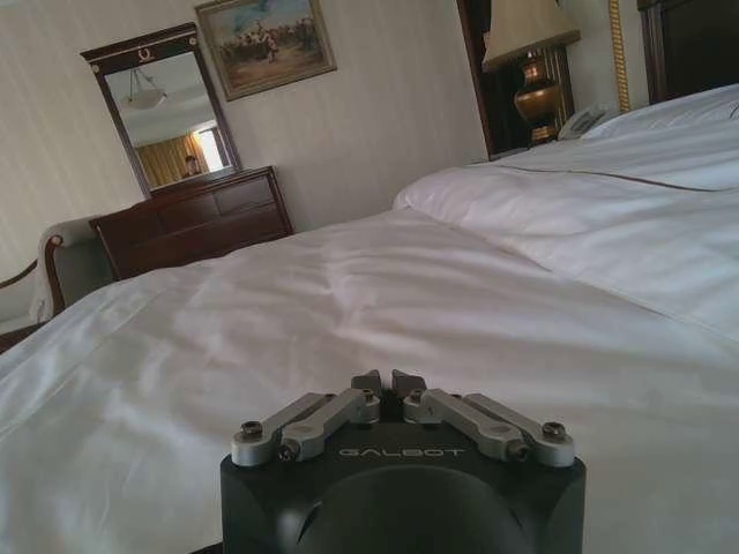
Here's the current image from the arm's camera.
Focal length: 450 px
### Compute the depth of point [127, 238] in camera coordinates. Use centimeters. Roughly is fine.
281 centimeters

### How far is point [333, 181] from where the picture was taken in centimeters? Roughly is fine.
336 centimeters

### Find the distance between point [174, 102] and point [127, 238]. Use centimeters. Roughly is fine.
100 centimeters

### Compute the depth of point [318, 135] in camera coordinates. Use centimeters. Roughly is fine.
327 centimeters

### Depth-wise, which is further back, point [256, 387] or point [672, 49]?
point [672, 49]

### Please report the distance between the lens and point [282, 112]. Use centimeters. Roughly is fine.
320 centimeters

### 400 centimeters: is point [174, 102] farther than that from the camera?
no

